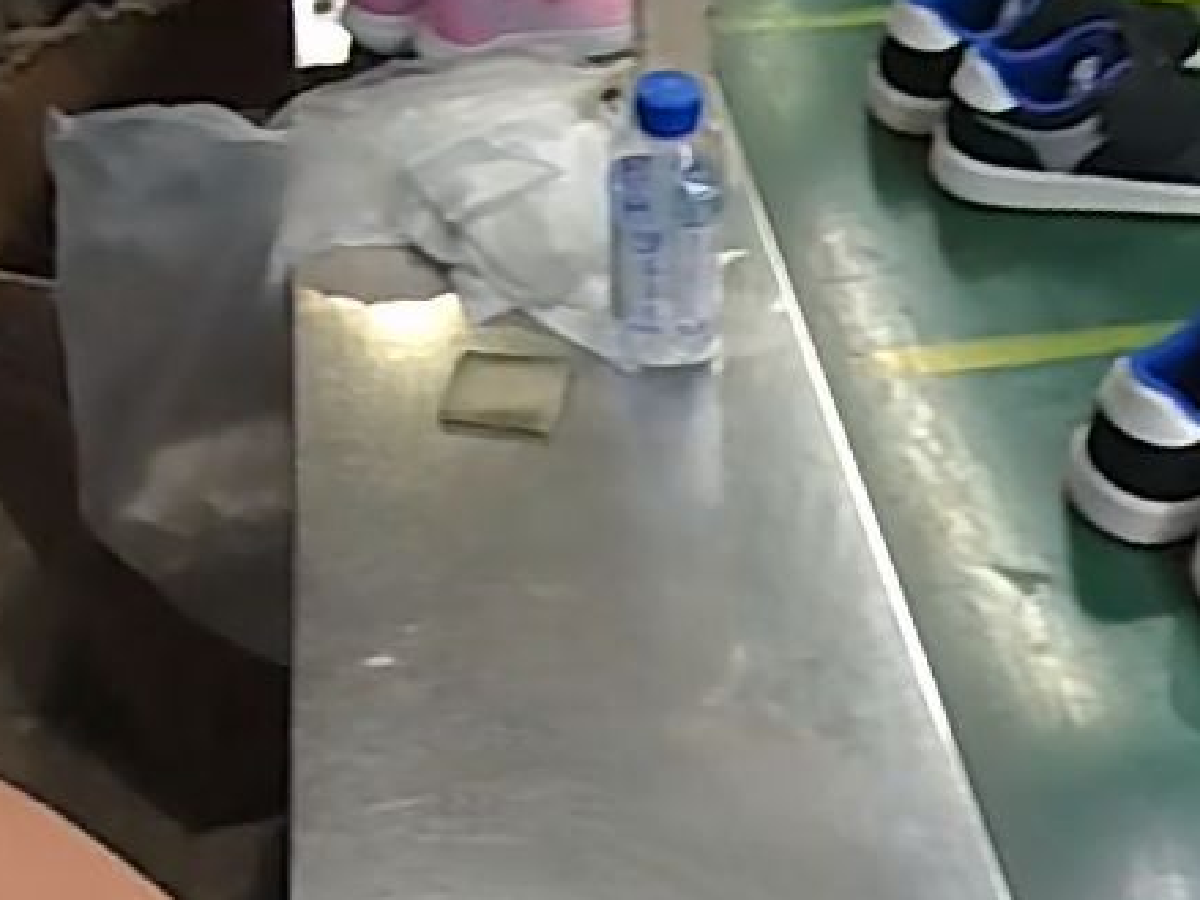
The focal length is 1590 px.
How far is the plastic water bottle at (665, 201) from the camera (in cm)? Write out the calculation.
Edges: (665, 69), (665, 369)
True size ≈ 14.9 cm
Apparent size = 369 − 69 = 300 px
Distance from the camera = focal length × true size ÷ apparent size = 1590 × 14.9 ÷ 300 = 79.0 cm
